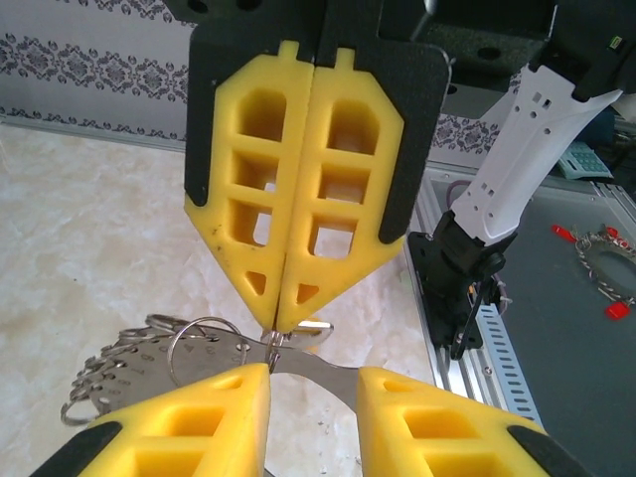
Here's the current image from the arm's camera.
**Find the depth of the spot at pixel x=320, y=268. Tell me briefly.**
Relative to the camera, the spot at pixel x=320, y=268 sits at a depth of 9.1 centimeters.

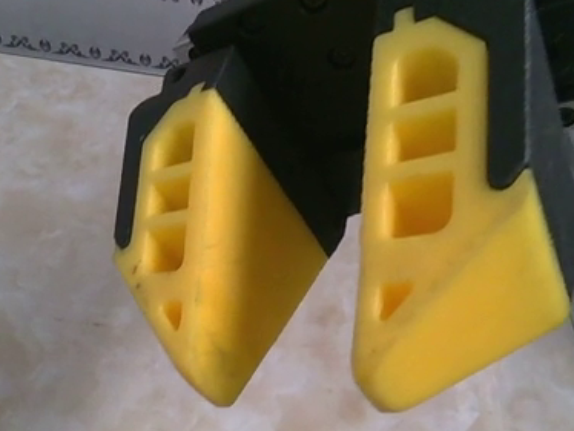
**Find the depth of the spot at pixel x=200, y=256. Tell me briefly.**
Relative to the camera, the spot at pixel x=200, y=256 sits at a depth of 11.6 centimeters.

